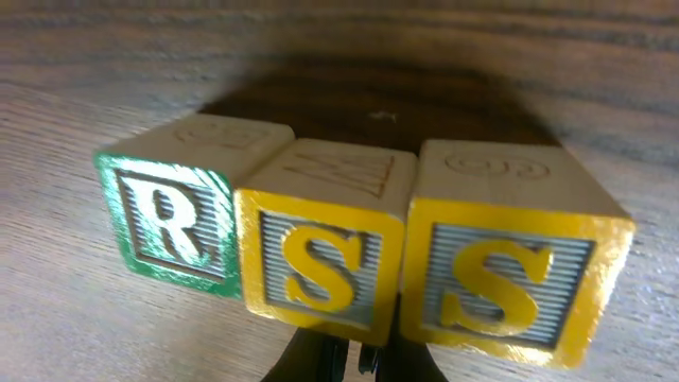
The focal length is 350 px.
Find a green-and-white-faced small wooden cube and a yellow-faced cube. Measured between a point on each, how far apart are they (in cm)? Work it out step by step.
Green-and-white-faced small wooden cube: pixel (173, 170), depth ≈ 6.3 cm
Yellow-faced cube: pixel (520, 228), depth ≈ 5.0 cm
Difference across the image ≈ 5.7 cm
Depth difference = 6.3 − 5.0 = 1.3 cm
Straight-line distance = √(difference across the image² + depth difference²) = √(5.7² + 1.3²) = 5.8 cm
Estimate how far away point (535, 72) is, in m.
0.067
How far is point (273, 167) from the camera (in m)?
0.067
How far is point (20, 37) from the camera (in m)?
0.097
